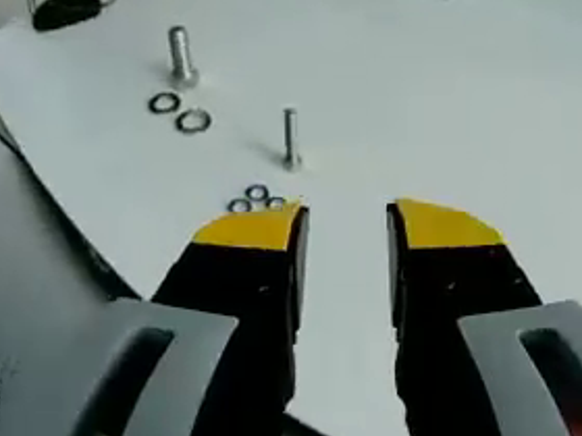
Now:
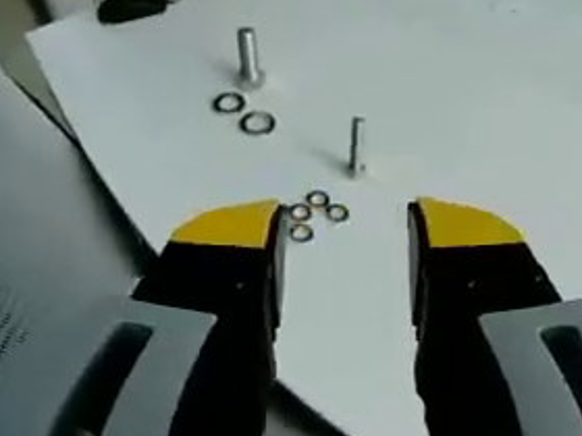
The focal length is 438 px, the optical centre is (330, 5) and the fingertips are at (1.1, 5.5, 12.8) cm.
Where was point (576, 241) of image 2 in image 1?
[526, 222]
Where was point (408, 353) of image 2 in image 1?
[387, 354]
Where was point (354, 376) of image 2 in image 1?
[331, 376]
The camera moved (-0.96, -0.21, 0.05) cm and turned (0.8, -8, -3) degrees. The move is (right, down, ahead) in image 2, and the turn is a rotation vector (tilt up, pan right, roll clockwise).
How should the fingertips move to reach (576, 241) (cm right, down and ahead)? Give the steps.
Same point in image 1: (526, 222)
Lens distortion: too large to triangulate
Depth: about 26.7 cm
Right of the camera: about 19.4 cm
Down from the camera: about 18.7 cm
Offset = (right, down, depth) - fingertips = (19.4, 18.7, 26.7) - (1.1, 5.5, 12.8) = (18.3, 13.2, 13.9) cm
Between the fingers? no
